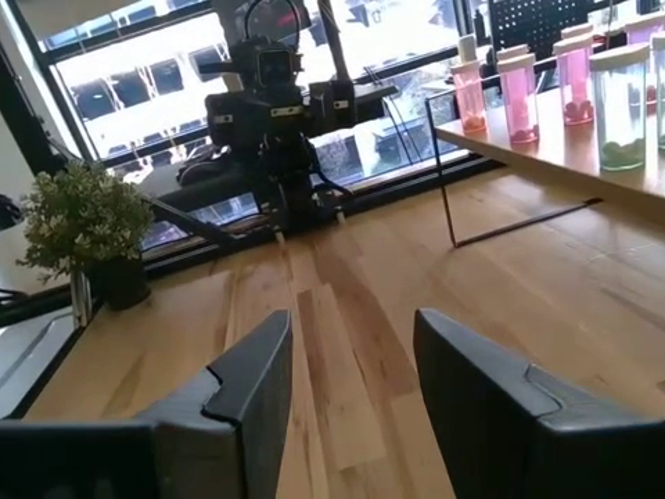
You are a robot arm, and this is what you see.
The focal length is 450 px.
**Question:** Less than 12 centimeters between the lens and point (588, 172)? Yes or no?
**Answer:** No.

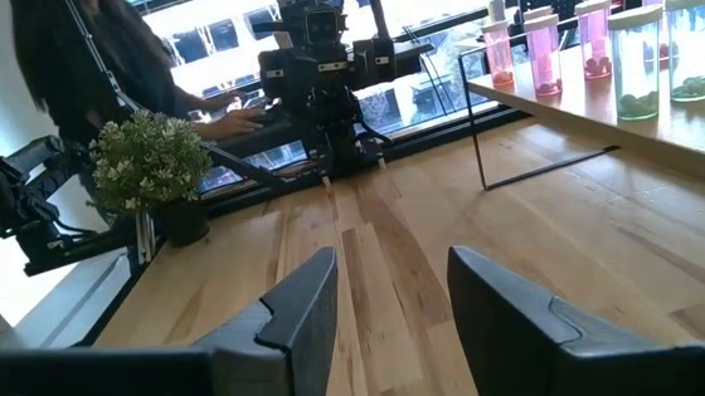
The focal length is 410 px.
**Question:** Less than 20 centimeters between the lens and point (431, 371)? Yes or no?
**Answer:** No.

